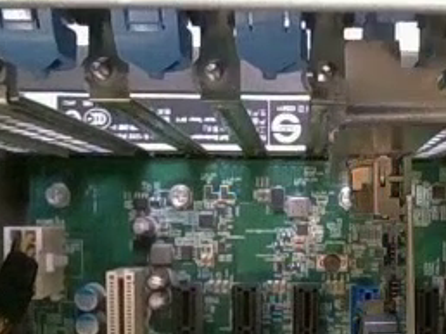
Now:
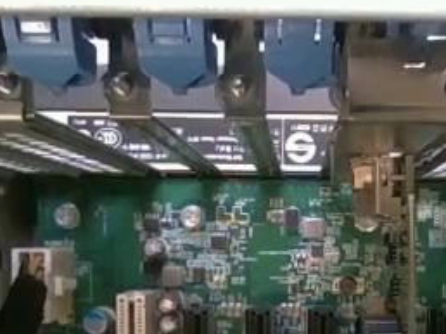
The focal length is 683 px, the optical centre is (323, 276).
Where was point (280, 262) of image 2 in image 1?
[267, 240]
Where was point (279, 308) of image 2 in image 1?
[265, 285]
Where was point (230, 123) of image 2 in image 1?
[209, 105]
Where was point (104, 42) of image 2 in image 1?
[84, 28]
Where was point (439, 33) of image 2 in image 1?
[405, 21]
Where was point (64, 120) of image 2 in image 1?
[52, 102]
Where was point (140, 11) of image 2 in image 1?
[110, 2]
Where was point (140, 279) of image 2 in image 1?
[130, 256]
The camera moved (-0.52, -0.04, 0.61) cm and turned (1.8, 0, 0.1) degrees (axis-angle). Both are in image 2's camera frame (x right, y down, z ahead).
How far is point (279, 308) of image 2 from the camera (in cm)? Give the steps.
Same point in image 1: (265, 285)
Lens distortion: small
With the camera's turn undone = (265, 285) rotated by (-1.8, 0, -0.1) degrees = (265, 307)
Shift in x = 265 − 279 = -14 px
Pixels from centre = 265 − 323 = -58 px
Depth = (focal length × move right − pixels from centre × move ahead) / shift = (683 × (-0.52) − (-58) × 0.61) / (-14) = (-355.16 − (-35.38)) / (-14) = -319.78 / (-14) = 22.8 cm
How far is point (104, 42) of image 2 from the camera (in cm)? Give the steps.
Same point in image 1: (84, 28)
Lens distortion: small
With the camera's turn undone = (84, 28) rotated by (-1.8, 0, -0.1) degrees = (86, 52)
Shift in x = 86 − 104 = -18 px
Pixels from centre = 86 − 323 = -237 px
Depth = (focal length × move right − pixels from centre × move ahead) / shift = (683 × (-0.52) − (-237) × 0.61) / (-18) = (-355.16 − (-144.57)) / (-18) = -210.59 / (-18) = 11.7 cm
